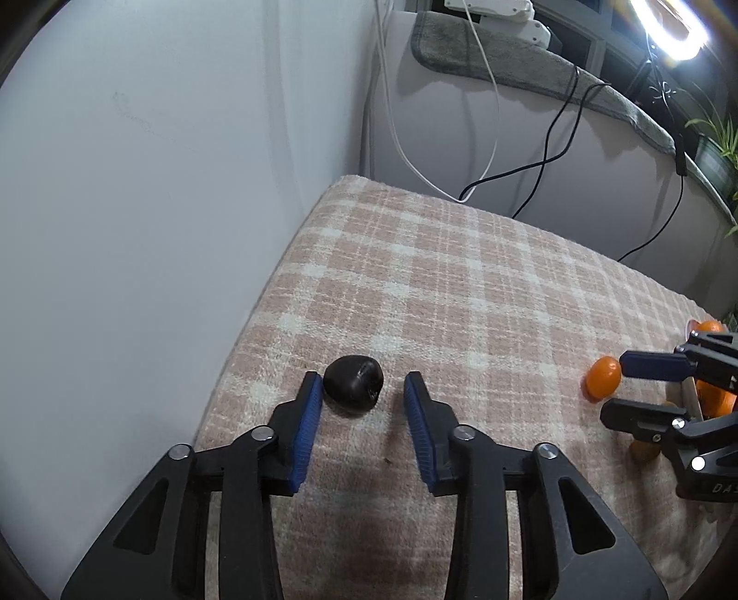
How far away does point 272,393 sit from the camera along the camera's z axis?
11.9 centimetres

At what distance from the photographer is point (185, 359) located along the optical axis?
0.092 m

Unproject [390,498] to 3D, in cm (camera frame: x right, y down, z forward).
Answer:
(1.1, 7.7, 9.5)

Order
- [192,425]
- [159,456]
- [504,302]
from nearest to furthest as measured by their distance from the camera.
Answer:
[159,456]
[192,425]
[504,302]

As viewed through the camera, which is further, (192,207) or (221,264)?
(221,264)

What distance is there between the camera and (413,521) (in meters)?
0.088

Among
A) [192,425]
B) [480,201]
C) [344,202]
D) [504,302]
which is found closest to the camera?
[192,425]

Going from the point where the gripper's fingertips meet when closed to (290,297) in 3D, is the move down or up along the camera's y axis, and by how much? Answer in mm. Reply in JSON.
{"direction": "up", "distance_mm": 40}

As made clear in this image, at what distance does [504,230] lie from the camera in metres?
0.219

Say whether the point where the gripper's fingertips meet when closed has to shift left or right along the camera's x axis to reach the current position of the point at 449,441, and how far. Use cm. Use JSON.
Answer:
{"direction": "right", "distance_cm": 2.5}

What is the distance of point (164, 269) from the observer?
0.074 m

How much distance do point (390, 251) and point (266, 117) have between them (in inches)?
4.50

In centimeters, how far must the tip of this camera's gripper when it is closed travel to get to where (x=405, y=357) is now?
2.4

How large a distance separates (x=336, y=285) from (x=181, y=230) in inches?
3.78

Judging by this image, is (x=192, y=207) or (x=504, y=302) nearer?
(x=192, y=207)

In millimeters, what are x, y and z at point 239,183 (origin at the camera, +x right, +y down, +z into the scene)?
(-54, -53, 106)

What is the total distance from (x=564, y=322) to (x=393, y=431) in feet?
0.465

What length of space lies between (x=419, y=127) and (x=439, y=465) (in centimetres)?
38.1

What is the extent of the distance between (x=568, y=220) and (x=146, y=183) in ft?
1.657

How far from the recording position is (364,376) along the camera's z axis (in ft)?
0.367

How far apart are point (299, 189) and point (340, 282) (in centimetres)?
7.3

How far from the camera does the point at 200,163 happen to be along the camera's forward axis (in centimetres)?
7.7

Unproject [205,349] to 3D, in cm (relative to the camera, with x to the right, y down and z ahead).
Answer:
(-6.7, 1.8, 10.6)

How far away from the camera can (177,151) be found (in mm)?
64

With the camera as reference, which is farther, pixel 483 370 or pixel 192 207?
pixel 483 370

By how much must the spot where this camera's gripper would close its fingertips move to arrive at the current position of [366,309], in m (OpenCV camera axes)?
(0.002, -0.034, 0.023)

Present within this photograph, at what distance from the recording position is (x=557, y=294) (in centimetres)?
17.8
